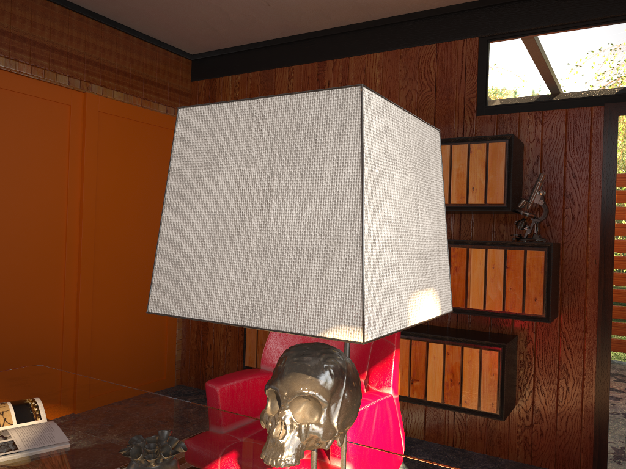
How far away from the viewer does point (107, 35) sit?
356cm

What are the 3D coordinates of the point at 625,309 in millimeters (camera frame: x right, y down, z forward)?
(3186, 769, 5523)

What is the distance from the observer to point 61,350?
3.40 metres

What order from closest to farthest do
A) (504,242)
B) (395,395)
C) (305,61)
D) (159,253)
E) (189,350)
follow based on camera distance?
(159,253) → (395,395) → (504,242) → (305,61) → (189,350)

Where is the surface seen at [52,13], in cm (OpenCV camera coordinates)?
(-155, -131, 322)

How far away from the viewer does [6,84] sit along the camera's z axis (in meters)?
3.05

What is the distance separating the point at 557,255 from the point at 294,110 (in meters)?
2.53

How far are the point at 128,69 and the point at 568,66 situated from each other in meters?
2.77

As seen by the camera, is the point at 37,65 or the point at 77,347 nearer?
the point at 37,65

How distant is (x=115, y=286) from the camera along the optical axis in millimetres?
3706

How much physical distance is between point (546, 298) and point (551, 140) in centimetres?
87

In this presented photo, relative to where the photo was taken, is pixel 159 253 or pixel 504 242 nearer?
pixel 159 253

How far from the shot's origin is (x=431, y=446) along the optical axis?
3150 millimetres

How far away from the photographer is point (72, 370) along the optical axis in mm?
3456

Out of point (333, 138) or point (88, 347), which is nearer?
point (333, 138)

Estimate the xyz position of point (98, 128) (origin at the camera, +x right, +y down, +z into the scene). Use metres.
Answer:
(-1.40, -0.70, 3.55)

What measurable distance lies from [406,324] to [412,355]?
2.39 meters

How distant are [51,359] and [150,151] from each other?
156 cm

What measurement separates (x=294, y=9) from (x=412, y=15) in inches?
28.2

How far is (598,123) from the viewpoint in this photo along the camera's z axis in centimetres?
279

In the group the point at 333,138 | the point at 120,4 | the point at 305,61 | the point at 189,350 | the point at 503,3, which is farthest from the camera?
the point at 189,350

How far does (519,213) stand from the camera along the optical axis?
276 centimetres

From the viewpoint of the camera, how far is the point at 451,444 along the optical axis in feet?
10.3
